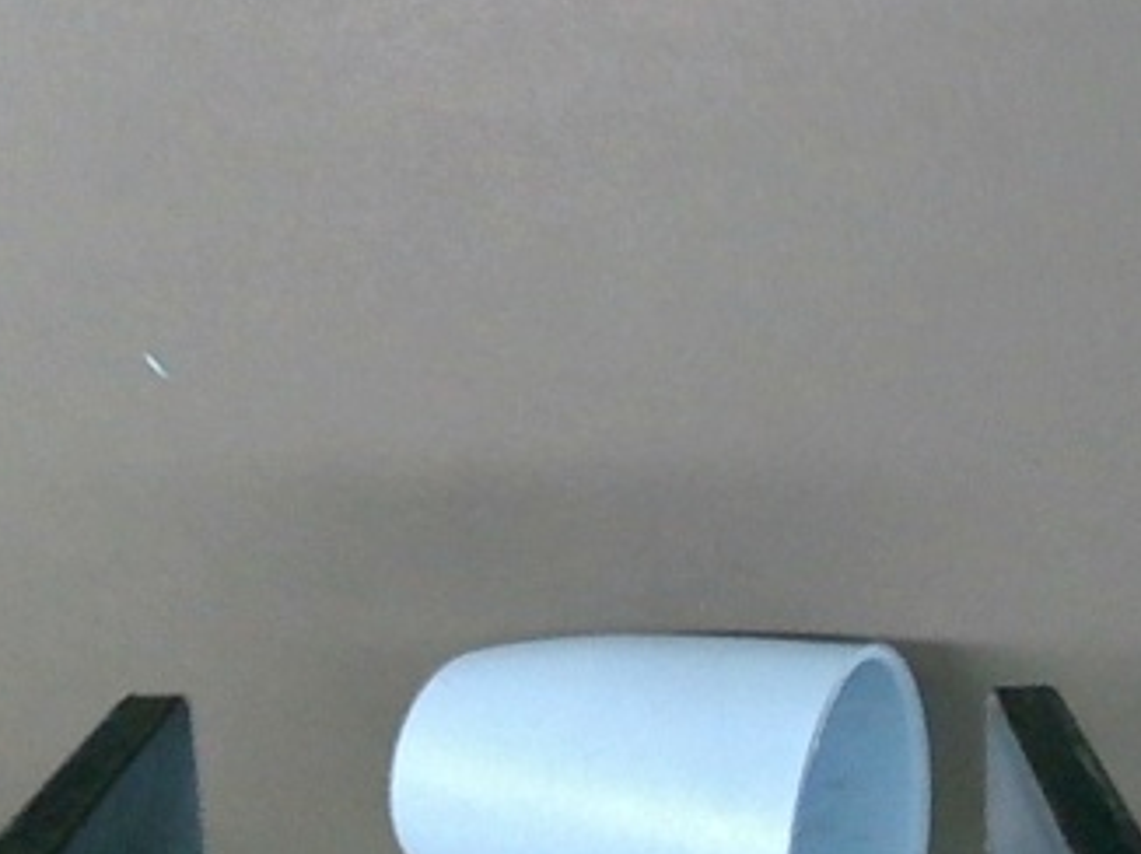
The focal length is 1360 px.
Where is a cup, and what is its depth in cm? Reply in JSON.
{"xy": [659, 831], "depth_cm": 26.0}
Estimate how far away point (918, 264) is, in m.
0.304
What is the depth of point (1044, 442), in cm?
29.6
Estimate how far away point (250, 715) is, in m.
0.395
